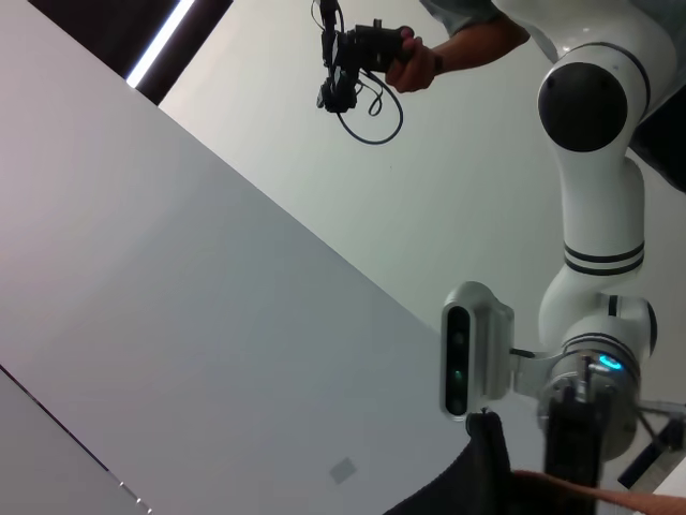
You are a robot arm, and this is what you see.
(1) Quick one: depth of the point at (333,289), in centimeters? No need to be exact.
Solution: 85 cm
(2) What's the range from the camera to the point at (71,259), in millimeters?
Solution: 908 mm
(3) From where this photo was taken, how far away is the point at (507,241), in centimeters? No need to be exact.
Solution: 206 cm
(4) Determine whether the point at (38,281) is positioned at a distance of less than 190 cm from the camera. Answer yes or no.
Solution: Yes
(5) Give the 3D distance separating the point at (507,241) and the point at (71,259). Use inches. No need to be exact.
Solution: 58 in
